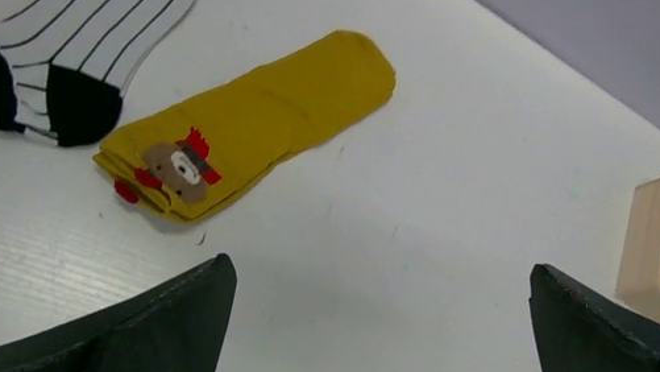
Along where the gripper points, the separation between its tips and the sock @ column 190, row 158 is 196 mm.
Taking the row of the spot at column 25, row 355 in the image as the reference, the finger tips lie above it.
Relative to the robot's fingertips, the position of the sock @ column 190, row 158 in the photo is higher.
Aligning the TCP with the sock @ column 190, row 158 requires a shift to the left.
